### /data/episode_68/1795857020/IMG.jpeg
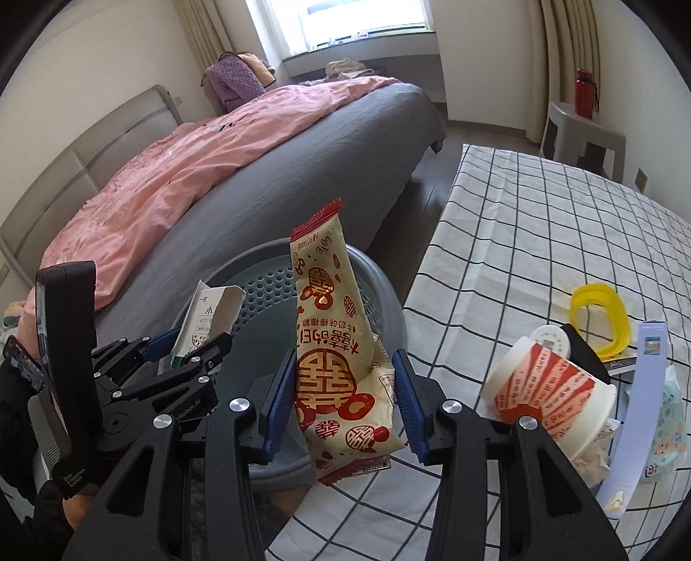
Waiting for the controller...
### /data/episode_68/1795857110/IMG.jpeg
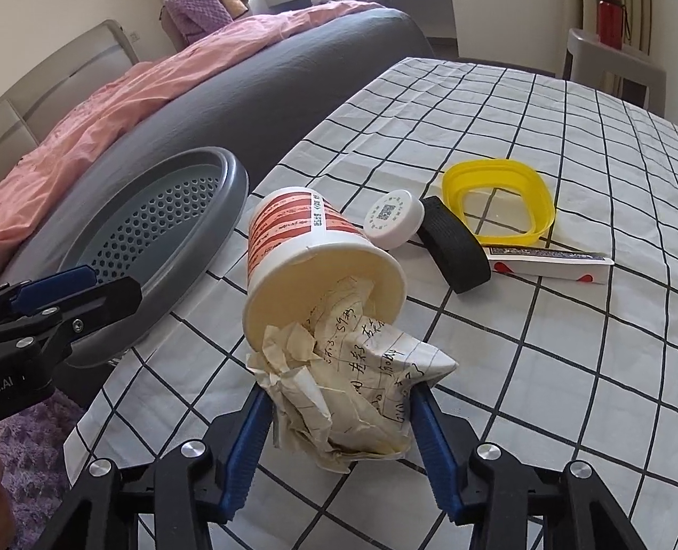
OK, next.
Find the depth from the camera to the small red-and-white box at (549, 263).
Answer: 0.15 meters
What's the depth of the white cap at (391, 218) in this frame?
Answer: 0.19 meters
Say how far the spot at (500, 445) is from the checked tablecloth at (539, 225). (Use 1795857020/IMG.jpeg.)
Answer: 0.30 meters
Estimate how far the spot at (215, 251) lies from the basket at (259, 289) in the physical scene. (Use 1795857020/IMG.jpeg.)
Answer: 0.09 meters
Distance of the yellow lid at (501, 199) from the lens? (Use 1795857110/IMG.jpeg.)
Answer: 0.21 meters
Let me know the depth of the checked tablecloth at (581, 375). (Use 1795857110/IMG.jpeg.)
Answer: 0.12 meters
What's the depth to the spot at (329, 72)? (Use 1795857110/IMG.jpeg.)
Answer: 0.63 meters
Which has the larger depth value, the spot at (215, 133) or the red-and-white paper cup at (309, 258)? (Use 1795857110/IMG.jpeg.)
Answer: The spot at (215, 133)
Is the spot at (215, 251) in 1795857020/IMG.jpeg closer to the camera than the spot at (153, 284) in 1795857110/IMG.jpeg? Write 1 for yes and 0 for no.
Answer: 0
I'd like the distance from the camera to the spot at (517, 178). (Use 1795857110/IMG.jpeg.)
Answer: 0.20 meters
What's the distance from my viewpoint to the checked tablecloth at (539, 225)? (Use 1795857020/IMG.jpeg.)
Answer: 0.26 meters
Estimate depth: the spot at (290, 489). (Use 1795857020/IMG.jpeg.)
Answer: 0.14 meters
